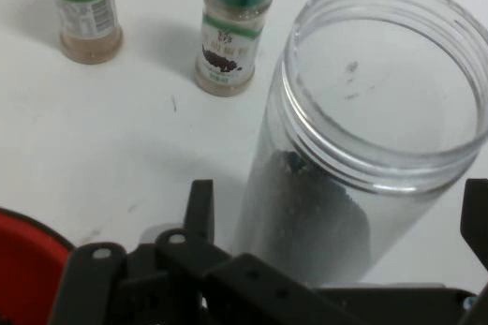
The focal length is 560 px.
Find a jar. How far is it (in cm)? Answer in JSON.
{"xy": [377, 169], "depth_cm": 14.5}
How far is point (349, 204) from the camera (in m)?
0.165
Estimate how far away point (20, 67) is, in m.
0.351
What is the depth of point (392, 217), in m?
0.172
